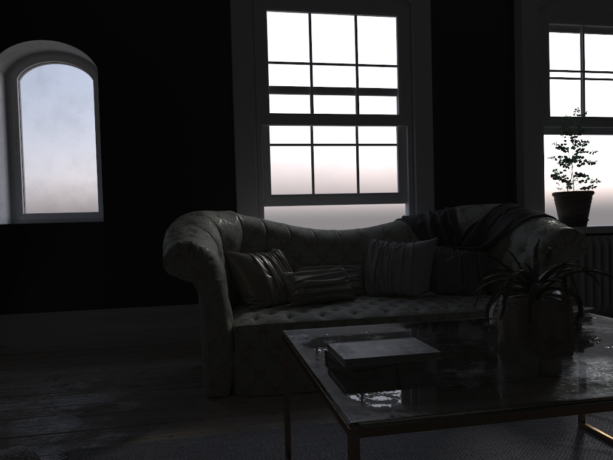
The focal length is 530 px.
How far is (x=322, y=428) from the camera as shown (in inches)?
103

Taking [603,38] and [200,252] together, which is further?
[603,38]

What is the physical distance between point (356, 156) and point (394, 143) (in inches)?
15.4

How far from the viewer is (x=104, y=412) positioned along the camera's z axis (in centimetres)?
296

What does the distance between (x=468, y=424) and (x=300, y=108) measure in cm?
390

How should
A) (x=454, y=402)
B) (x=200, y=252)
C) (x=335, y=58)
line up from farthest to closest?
1. (x=335, y=58)
2. (x=200, y=252)
3. (x=454, y=402)

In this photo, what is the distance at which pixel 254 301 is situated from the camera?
3.62 meters

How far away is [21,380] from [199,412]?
1550mm

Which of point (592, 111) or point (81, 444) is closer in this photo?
point (81, 444)

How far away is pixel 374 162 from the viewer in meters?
4.97

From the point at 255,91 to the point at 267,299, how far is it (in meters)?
2.02

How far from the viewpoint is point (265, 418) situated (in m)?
2.80

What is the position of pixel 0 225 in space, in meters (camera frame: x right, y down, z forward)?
(-2.54, -0.13, 4.42)

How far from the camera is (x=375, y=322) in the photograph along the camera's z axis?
130 inches

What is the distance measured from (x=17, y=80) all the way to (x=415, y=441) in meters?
4.45

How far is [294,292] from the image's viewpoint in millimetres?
3652

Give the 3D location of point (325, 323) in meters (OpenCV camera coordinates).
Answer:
(0.12, 0.51, 3.27)

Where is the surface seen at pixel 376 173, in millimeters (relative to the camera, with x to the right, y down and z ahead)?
(654, -630, 4980)

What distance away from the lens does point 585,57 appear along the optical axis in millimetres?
5293

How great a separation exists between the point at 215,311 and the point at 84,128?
8.81ft

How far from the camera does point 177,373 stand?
370 centimetres

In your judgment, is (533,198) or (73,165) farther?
(533,198)

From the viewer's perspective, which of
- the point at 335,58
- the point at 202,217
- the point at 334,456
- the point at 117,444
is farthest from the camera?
the point at 335,58
